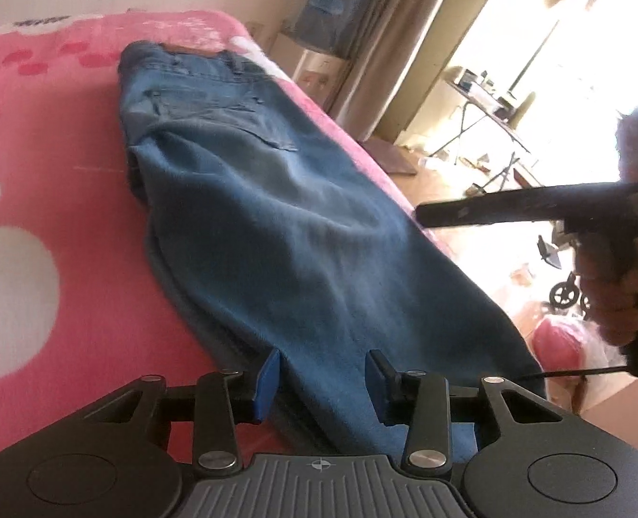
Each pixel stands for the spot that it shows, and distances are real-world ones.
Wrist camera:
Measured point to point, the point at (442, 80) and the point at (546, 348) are 1269 millimeters apart.
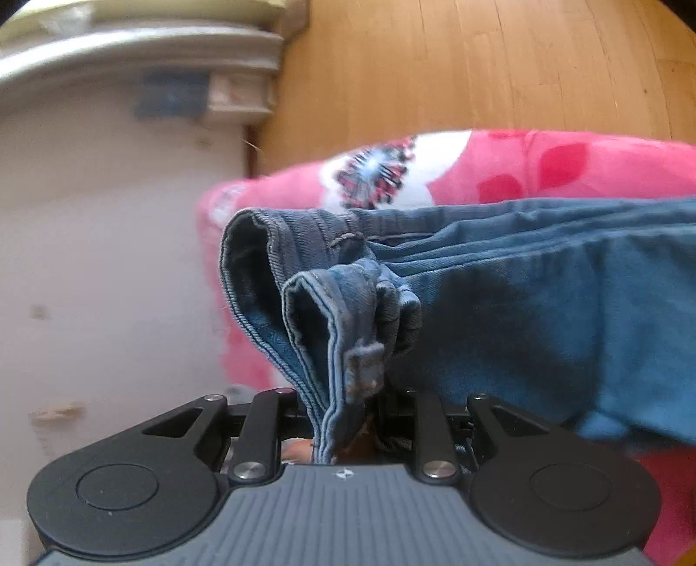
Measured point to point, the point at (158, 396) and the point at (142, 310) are 553 millimeters apart.
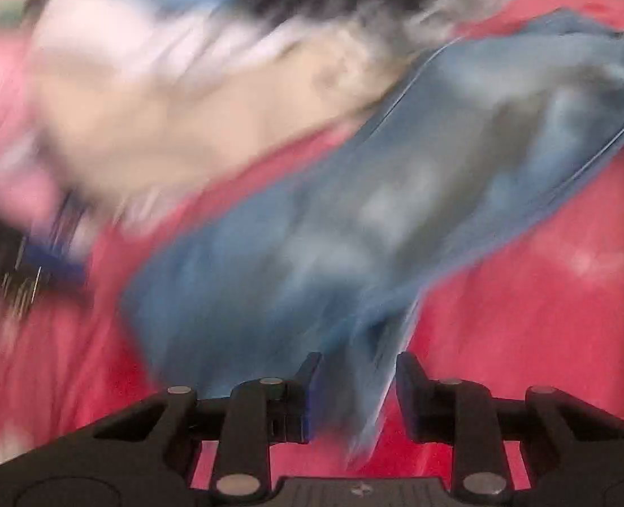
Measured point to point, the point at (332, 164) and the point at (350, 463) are 235 millimeters apart.
